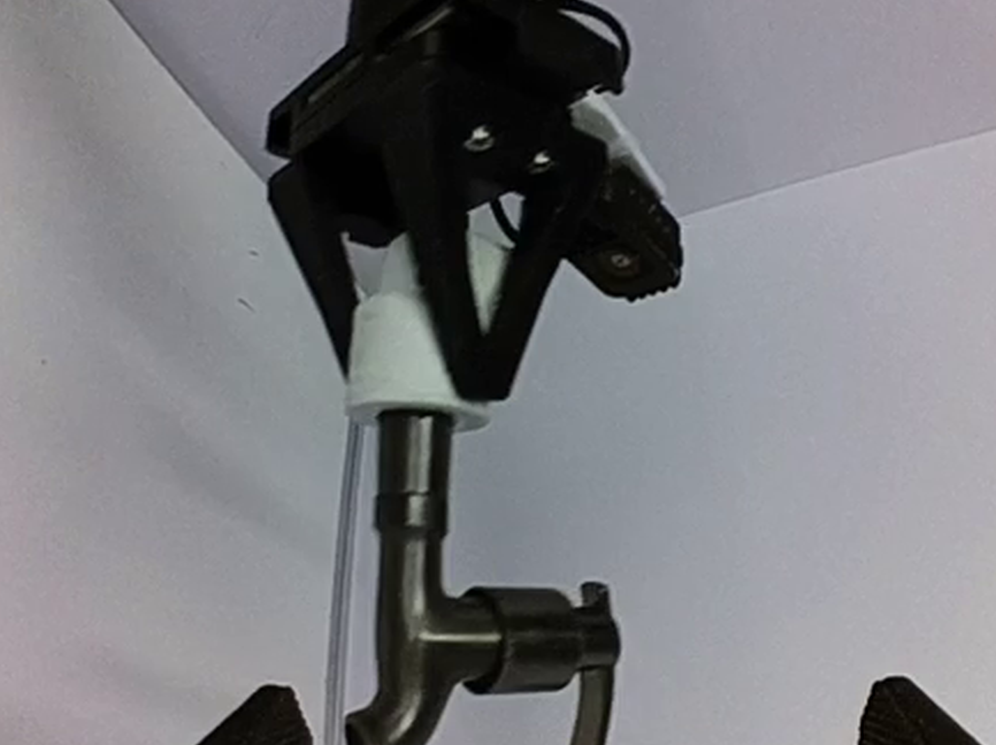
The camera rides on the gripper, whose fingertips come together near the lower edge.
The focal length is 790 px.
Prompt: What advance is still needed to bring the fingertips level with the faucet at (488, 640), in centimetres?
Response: I'd say 6.7 centimetres.

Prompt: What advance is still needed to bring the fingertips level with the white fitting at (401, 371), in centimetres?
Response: I'd say 10.1 centimetres.

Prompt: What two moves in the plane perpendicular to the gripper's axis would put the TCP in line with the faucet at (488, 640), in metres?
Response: Move the gripper 0.026 metres to the left and 0.062 metres down.

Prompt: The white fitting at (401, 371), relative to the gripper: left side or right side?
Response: Left, judging by the image.

